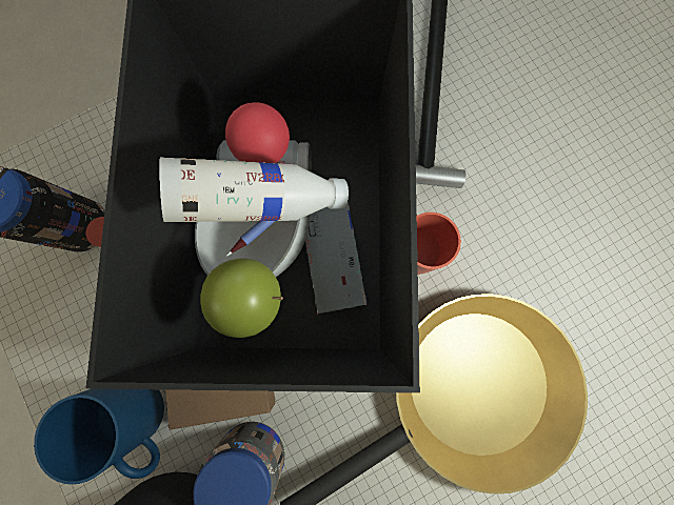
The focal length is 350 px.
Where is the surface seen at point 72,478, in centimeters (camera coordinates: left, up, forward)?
(28.6, -24.4, 38.1)

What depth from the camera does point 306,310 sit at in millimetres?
497

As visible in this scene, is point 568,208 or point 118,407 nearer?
point 118,407

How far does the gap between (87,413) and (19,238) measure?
9.30 inches

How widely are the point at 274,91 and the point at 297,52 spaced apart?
3.65 inches

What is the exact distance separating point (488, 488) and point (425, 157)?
1.423 feet

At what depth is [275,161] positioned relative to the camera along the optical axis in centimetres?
37.7

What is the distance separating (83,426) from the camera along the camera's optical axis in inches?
17.66

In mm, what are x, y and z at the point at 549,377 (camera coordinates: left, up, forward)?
(-288, -170, 479)

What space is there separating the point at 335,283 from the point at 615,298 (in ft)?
1.330

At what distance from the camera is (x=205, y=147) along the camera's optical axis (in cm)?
50.2

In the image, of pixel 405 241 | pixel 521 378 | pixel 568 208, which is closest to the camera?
pixel 405 241

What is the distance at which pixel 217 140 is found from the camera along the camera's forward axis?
532 millimetres

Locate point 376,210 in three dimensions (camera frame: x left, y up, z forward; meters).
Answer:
(-0.058, 0.061, 0.517)

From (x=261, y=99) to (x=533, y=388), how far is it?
572 mm

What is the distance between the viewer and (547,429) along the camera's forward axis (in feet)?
1.517

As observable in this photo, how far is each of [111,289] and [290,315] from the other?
0.794ft

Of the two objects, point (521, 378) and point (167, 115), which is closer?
point (167, 115)

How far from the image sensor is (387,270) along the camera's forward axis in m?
0.430

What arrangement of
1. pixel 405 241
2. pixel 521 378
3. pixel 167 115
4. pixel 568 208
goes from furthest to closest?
1. pixel 568 208
2. pixel 521 378
3. pixel 167 115
4. pixel 405 241

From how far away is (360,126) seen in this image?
535 millimetres

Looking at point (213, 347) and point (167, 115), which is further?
point (213, 347)

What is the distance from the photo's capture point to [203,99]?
19.37 inches
